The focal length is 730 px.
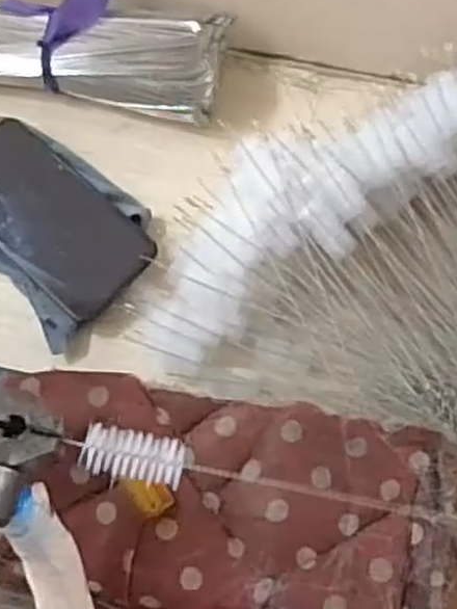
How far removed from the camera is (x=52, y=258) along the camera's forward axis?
51.0 cm

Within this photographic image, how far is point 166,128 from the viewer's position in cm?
55.8

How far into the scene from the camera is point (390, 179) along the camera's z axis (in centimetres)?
50.7

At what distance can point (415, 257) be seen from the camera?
510mm

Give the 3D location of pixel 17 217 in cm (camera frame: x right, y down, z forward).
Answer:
(-15.1, -6.2, 52.2)

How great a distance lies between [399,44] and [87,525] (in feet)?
1.39

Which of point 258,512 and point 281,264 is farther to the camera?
point 281,264

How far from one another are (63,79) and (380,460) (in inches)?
14.36

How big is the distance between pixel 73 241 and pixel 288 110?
0.21 meters

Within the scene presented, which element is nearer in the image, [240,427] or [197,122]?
[240,427]

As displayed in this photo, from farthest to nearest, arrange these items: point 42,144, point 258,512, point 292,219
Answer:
point 42,144, point 292,219, point 258,512

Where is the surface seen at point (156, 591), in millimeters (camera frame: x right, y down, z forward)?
(-39, 156, 405)

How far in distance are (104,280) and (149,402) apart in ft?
0.36

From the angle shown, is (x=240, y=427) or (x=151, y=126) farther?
(x=151, y=126)

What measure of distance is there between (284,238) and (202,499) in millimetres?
175

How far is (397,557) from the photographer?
0.40 m

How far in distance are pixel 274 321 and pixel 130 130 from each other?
19.2cm

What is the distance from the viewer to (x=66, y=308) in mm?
502

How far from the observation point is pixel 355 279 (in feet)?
1.61

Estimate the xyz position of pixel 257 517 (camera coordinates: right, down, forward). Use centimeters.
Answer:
(1.6, 11.6, 40.5)

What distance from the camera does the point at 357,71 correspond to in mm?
606

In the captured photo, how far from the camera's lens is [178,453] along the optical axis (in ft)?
1.38

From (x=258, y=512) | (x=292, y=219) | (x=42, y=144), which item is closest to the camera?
(x=258, y=512)
